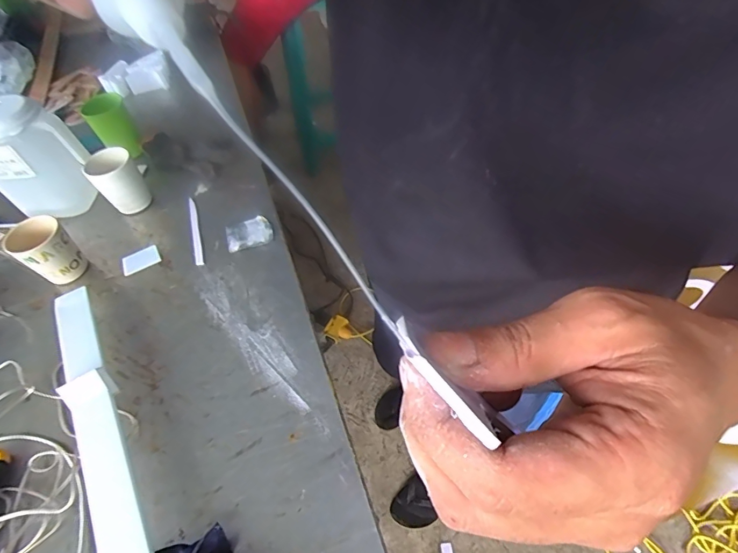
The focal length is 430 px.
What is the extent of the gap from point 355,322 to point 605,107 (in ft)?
4.354

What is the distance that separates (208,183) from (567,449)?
0.768 metres

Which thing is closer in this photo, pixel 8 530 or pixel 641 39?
pixel 641 39

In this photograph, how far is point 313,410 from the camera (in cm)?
50.2

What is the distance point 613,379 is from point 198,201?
74.3 cm

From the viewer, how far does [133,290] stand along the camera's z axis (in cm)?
64.6

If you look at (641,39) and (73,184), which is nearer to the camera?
(641,39)

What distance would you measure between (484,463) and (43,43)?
1527 mm

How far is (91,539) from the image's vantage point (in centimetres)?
44.8

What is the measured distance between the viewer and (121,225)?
73.8 centimetres

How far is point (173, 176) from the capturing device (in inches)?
31.35

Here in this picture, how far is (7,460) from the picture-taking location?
0.506m

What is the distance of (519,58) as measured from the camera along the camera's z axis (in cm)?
20.2

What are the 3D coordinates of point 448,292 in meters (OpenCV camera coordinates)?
(0.066, 0.014, 0.359)

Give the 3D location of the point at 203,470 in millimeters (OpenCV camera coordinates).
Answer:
(-182, 214, 475)

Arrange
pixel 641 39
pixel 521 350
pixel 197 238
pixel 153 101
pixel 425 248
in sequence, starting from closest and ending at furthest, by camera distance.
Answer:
pixel 521 350, pixel 641 39, pixel 425 248, pixel 197 238, pixel 153 101

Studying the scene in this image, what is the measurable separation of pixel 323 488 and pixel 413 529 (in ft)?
2.592

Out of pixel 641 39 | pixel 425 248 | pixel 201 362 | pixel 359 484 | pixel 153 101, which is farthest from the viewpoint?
pixel 153 101

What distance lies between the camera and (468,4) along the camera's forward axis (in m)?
0.211

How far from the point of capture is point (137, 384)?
21.58 inches

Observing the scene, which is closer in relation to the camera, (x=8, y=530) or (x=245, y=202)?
(x=8, y=530)

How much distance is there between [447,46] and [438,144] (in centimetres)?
5.9

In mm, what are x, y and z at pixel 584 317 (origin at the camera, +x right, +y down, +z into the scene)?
(68, 13, 137)
